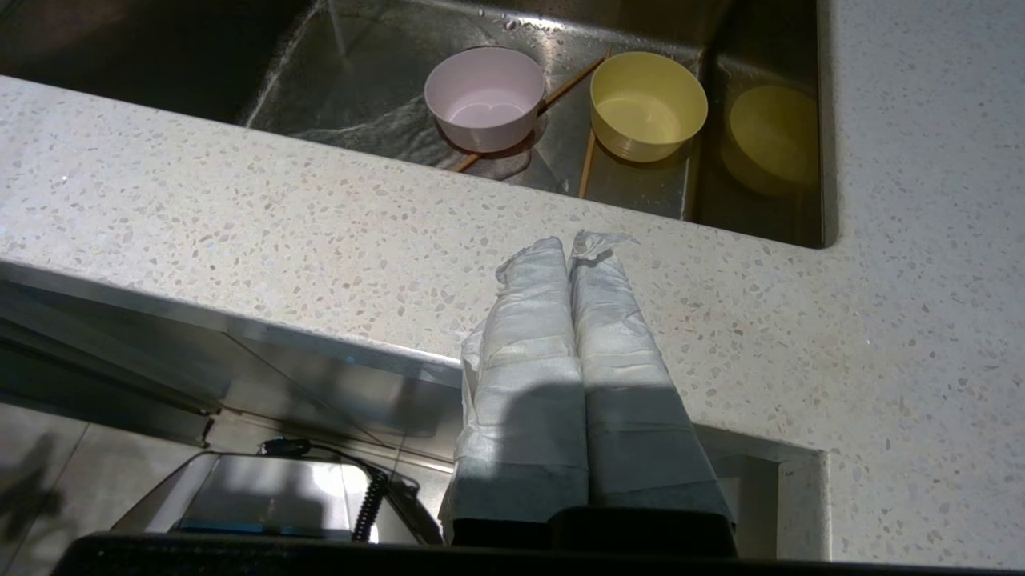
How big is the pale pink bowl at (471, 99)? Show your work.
Actual size: about 11.9 cm
Endpoints: (425, 99), (541, 99)
Size in the image = 541 - 425 = 116 px
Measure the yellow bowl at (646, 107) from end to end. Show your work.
Actual size: about 11.7 cm
Endpoints: (592, 107), (707, 107)
Size in the image = 707 - 592 = 115 px
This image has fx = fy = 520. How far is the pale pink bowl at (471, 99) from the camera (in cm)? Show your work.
Depth = focal length * actual size / size in the image = 520 * 11.9 / 116 = 53.3 cm
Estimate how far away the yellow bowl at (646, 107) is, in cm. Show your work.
Depth = focal length * actual size / size in the image = 520 * 11.7 / 115 = 52.9 cm
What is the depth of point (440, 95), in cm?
53.2
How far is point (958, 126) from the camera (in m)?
0.288
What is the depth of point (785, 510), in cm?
22.9
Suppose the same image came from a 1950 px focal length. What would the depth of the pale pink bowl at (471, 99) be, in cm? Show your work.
Depth = focal length * actual size / size in the image = 1950 * 11.9 / 116 = 200.0 cm
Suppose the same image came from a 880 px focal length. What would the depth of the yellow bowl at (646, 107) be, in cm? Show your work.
Depth = focal length * actual size / size in the image = 880 * 11.7 / 115 = 89.5 cm
